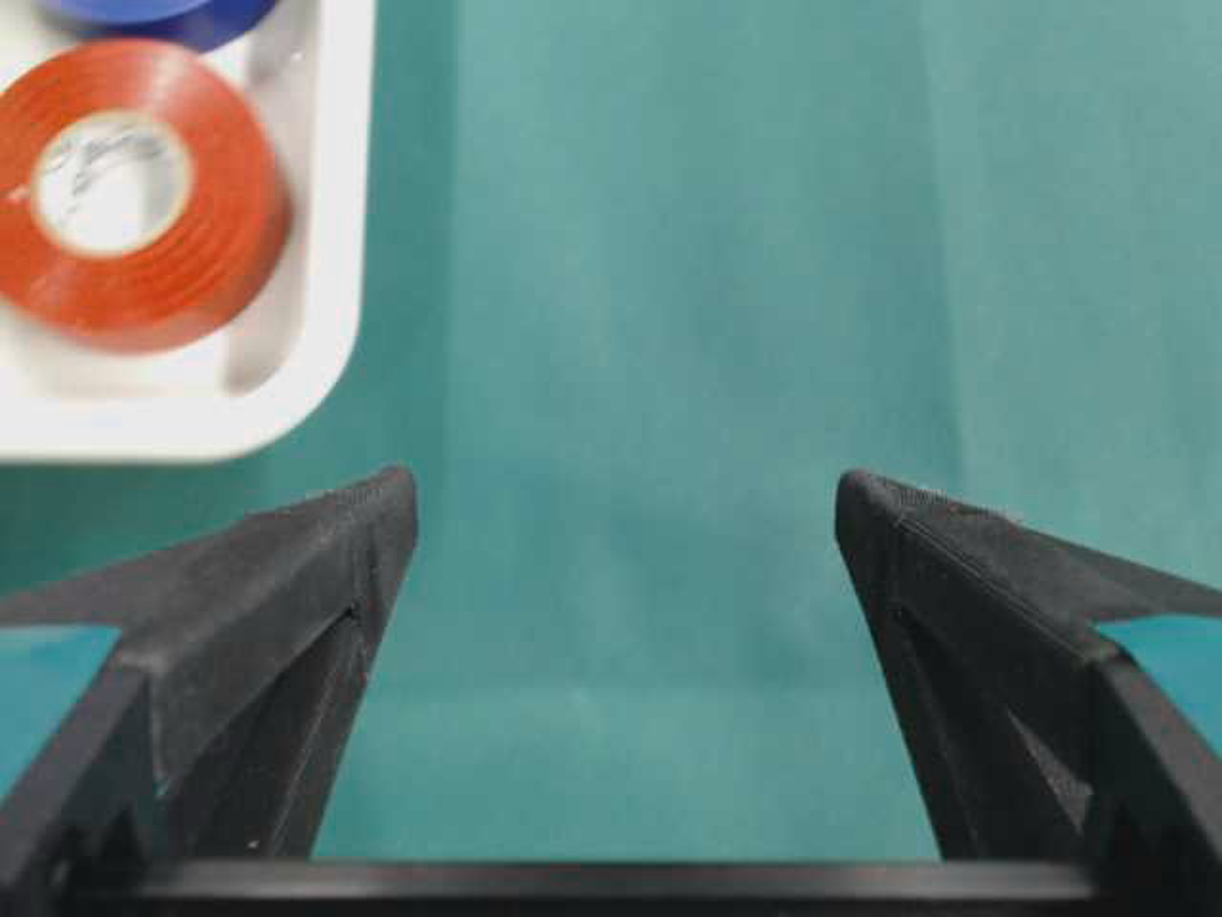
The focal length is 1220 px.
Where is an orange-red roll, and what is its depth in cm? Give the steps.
Pixel: (155, 295)
Opposite edges: (145, 41), (145, 348)
Apparent span = 348 - 41 = 307 px
Real span ~ 7.4 cm
Depth = focal length * real span / apparent span = 1220 * 7.4 / 307 = 29.4 cm
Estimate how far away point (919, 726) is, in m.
0.137
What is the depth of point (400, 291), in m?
0.294
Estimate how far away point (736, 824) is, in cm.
26.4
